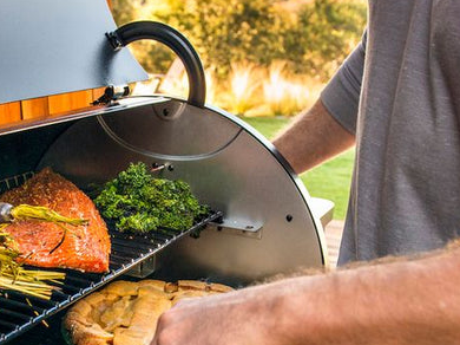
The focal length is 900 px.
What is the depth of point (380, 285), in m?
0.68
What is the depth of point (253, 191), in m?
1.25
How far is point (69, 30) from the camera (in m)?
1.18
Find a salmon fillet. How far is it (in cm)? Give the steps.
Pixel: (57, 234)
Endpoints: (20, 186), (103, 271)
Apparent size = sqrt((103 - 20)^2 + (271 - 186)^2) = 119 px
Physical size ≈ 15.0 cm
Depth = focal length * physical size / apparent size = 900 * 15.0 / 119 = 113.4 cm
